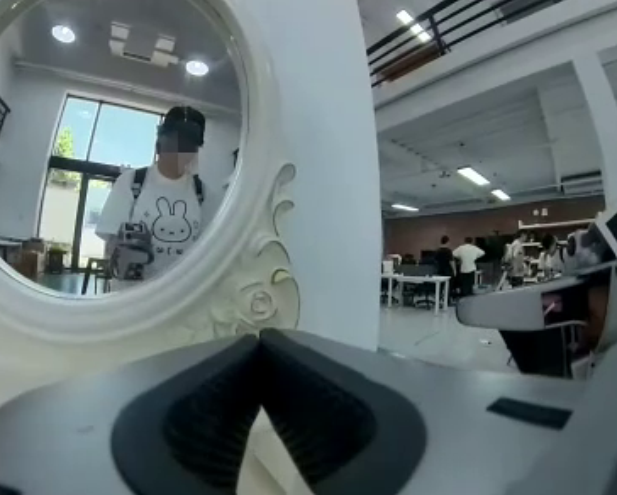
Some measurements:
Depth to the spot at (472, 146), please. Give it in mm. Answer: Close to 3586mm.
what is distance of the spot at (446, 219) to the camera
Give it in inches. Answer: The spot at (446, 219) sits about 251.5in away.
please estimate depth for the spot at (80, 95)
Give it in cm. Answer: It's 23.6cm away.
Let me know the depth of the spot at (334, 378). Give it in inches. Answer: Maybe 3.0in.
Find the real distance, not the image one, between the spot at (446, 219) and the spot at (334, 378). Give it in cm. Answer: They're about 728.4cm apart.
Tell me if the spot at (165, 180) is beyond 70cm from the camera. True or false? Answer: False
